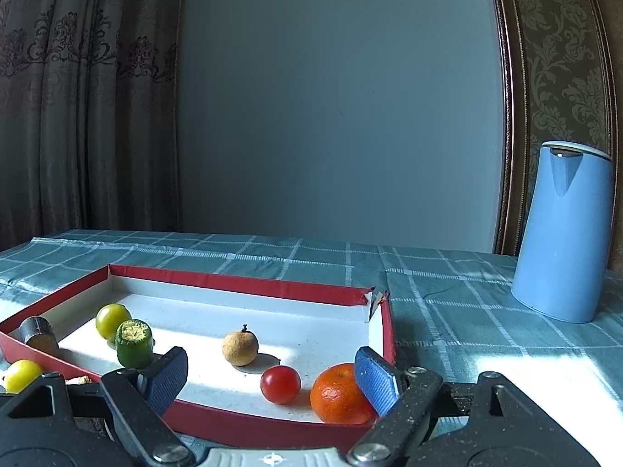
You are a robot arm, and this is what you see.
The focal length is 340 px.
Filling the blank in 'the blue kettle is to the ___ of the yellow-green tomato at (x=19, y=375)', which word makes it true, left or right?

Right

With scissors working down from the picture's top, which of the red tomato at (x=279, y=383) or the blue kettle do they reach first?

The blue kettle

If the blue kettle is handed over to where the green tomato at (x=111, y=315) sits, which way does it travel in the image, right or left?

Left

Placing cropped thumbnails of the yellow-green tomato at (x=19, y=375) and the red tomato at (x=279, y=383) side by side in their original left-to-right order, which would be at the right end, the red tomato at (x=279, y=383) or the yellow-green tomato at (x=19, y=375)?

The red tomato

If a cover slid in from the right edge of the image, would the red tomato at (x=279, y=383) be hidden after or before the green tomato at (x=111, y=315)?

Before

